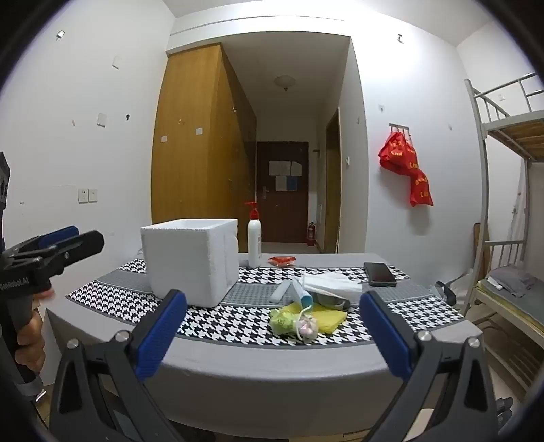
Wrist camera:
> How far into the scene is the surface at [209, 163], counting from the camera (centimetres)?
Looks like 163.4 cm.
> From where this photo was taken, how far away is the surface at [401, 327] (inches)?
Depth: 2.8 in.
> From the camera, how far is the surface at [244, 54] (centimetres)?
165.8 cm from the camera.
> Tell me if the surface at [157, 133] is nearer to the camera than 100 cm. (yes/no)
no
